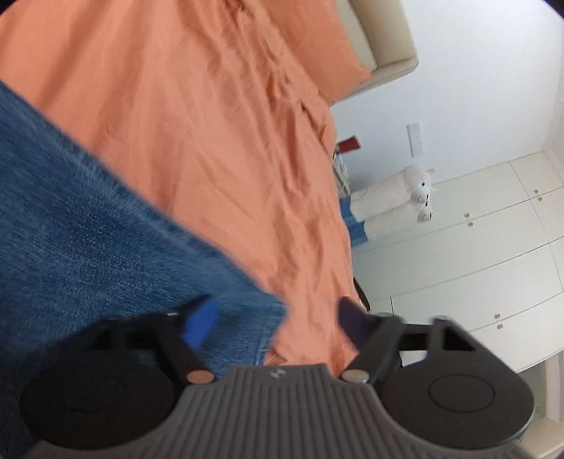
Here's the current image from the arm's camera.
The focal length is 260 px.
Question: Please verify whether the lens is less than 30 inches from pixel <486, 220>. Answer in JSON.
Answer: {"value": false}

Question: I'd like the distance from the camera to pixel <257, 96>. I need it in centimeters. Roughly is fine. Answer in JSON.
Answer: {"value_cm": 35}

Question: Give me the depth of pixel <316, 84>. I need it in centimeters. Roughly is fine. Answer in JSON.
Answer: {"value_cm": 82}

